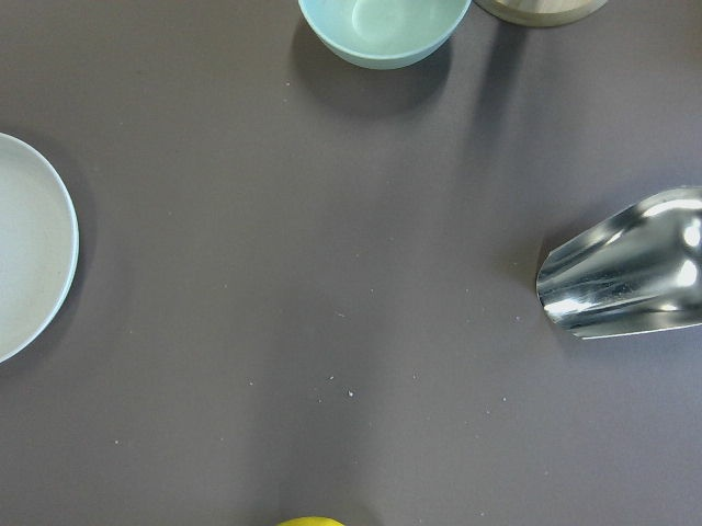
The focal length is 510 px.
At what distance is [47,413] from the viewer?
0.42 meters

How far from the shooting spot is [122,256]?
429mm

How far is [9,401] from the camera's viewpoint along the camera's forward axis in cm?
42.3

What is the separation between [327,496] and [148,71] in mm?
388

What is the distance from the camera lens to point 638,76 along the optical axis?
0.41 m

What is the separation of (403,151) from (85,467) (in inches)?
14.44

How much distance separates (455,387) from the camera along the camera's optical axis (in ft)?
1.30

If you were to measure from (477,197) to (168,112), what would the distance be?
0.27 m

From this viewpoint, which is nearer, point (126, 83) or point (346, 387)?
point (346, 387)

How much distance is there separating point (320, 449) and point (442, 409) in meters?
0.10

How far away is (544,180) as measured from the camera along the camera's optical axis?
409 mm

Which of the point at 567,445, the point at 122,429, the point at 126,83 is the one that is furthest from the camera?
the point at 126,83

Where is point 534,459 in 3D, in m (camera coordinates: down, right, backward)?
(0.152, 0.139, -0.387)

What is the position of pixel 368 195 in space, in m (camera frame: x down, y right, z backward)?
(-0.054, 0.013, -0.418)

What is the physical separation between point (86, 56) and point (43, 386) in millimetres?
289

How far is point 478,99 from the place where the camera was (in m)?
0.42

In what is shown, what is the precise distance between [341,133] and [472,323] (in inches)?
7.48

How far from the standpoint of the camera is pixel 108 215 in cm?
43.4

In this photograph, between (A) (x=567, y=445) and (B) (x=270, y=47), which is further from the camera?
(B) (x=270, y=47)

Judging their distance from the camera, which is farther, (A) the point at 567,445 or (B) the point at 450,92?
(B) the point at 450,92

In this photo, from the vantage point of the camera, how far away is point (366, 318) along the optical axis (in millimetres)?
408

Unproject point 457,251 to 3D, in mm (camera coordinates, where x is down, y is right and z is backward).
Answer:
(-8, 85, -408)

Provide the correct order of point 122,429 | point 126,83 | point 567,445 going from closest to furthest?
point 567,445 → point 122,429 → point 126,83
